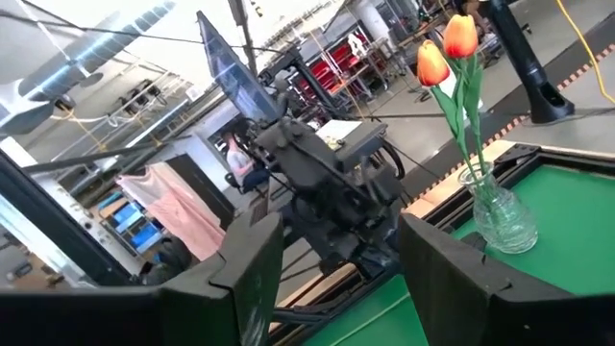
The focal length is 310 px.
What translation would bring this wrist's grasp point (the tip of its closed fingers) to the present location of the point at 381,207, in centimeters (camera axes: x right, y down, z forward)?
(7.9, 2.3, 29.3)

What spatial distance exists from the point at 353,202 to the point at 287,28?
4.585 m

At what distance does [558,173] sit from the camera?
0.516 m

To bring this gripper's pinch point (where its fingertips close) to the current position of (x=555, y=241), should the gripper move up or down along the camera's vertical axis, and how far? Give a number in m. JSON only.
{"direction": "down", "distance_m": 0.072}

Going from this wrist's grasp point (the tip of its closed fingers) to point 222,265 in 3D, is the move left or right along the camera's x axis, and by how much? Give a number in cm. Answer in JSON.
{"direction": "left", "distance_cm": 3.0}

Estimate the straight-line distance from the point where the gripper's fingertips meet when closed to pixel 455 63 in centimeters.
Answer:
33.6

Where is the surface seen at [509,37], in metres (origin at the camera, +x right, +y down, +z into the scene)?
(1.337, -0.928, 2.080)

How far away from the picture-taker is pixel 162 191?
12.845ft

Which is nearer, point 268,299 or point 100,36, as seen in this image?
point 268,299

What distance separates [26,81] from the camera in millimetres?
2768

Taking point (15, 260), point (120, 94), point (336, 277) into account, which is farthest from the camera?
point (120, 94)

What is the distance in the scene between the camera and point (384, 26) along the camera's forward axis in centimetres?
456.5

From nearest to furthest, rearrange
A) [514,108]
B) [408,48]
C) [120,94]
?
1. [514,108]
2. [120,94]
3. [408,48]

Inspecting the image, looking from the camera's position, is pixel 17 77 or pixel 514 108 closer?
pixel 514 108

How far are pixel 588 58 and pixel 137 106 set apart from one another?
5.007m

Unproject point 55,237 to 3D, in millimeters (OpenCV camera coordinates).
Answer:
(-412, 101, 493)

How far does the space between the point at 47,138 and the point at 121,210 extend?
123.0cm

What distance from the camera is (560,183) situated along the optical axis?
0.495 m

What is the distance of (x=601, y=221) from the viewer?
400 mm

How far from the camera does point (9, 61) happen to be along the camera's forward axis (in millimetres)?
2793

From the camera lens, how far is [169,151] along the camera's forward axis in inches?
175.67

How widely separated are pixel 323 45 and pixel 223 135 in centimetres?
196.7

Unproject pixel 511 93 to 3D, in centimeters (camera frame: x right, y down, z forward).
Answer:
(190.2, -77.5, 293.3)

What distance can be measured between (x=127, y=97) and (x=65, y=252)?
4.471m

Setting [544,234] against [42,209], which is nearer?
[544,234]

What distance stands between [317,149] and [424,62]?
15.3cm

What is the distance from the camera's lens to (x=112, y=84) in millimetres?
3986
